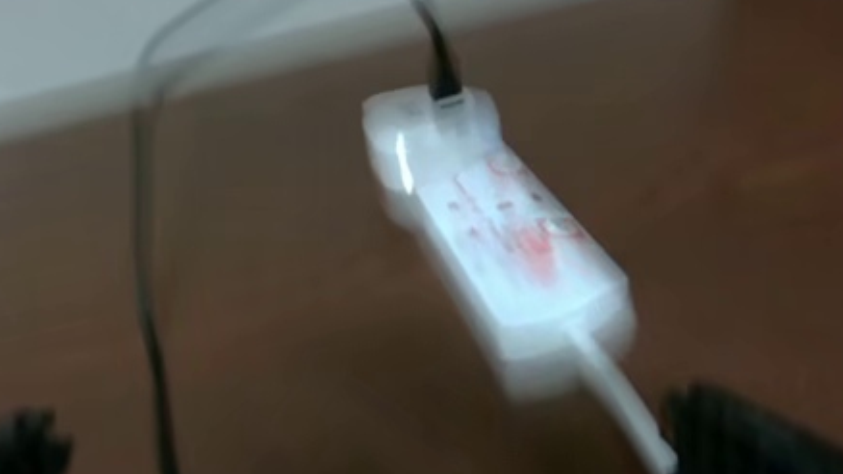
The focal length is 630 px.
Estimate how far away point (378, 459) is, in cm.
23.5
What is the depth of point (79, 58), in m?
0.549
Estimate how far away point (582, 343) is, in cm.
25.2
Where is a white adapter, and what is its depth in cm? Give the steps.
Position in the image: (534, 280)
Edges: (470, 322), (592, 241)
Span in the image = √((592 − 470)² + (322 − 241)²) = 146 px
Physical span ≈ 6.3 cm
Depth = focal length × physical span / span in the image = 630 × 6.3 / 146 = 27.2 cm
